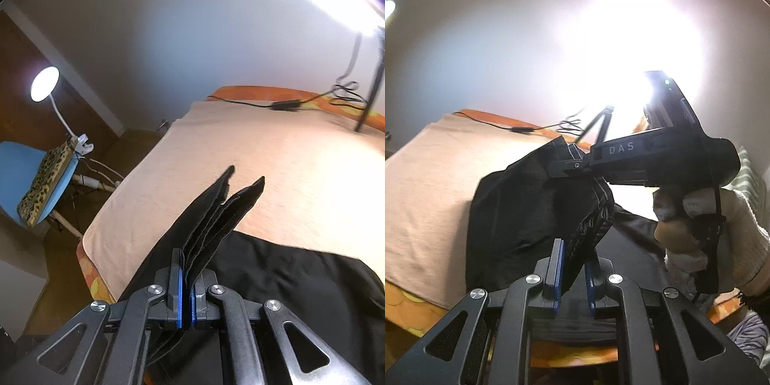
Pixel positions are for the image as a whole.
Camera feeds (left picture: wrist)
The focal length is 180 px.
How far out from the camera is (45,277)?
89.9 cm

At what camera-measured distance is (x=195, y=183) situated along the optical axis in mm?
308

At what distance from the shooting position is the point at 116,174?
1.17 meters

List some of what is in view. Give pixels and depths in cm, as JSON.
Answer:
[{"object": "beige sheet", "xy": [283, 166], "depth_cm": 25.1}]

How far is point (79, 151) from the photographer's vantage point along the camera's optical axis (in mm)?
580

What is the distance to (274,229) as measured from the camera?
8.16 inches

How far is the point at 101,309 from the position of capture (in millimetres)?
58

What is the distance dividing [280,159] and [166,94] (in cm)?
66.9

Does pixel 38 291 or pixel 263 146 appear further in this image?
pixel 38 291

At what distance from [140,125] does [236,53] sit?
1.02m

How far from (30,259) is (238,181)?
1528mm

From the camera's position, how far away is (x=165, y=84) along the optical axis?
0.67 m

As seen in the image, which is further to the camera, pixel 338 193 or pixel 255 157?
pixel 255 157

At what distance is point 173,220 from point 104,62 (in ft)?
3.33

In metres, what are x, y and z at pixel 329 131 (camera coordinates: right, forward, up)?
(0.244, 0.244, 0.112)

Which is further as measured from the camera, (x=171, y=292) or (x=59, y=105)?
(x=59, y=105)

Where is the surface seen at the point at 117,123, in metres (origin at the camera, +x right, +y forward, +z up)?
(-0.665, 1.460, 0.631)

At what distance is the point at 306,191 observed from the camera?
0.21m
